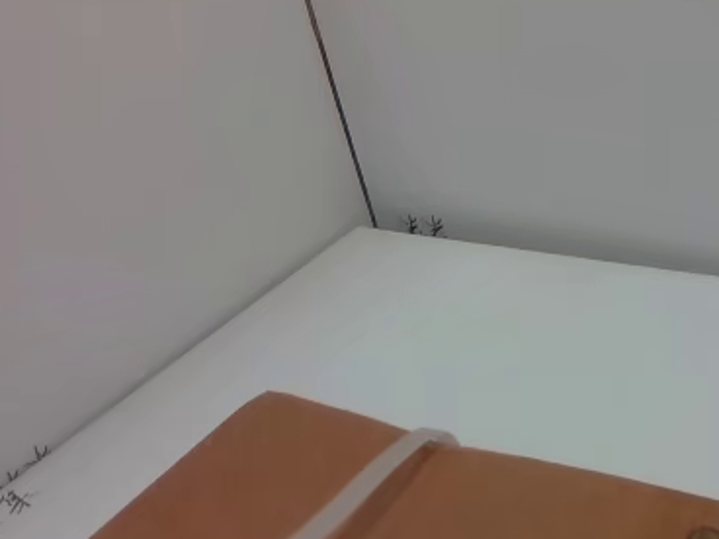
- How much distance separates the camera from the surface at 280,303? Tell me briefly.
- From the viewpoint of this photo, the surface at 280,303 is 92.6cm away.
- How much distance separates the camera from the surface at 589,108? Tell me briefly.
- From the viewpoint of this photo, the surface at 589,108 is 77.2cm away.
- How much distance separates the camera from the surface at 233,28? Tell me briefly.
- From the viewpoint of this photo, the surface at 233,28 is 89.9cm away.
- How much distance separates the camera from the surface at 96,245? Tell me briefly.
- From the viewpoint of this photo, the surface at 96,245 is 86.0cm away.
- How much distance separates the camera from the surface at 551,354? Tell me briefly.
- From the viewpoint of this photo, the surface at 551,354 is 73.0cm away.
